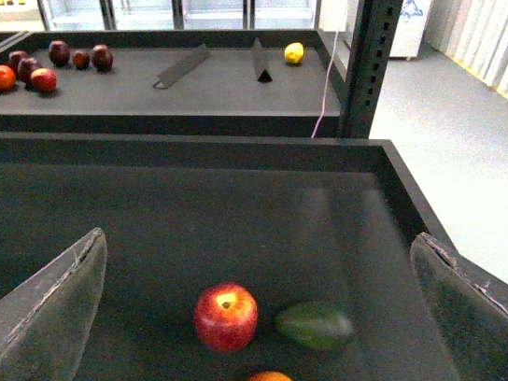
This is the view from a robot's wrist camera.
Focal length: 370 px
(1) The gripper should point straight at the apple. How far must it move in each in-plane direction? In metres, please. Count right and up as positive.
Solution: [-0.012, -0.317]
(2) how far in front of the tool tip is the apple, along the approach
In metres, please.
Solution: 0.219
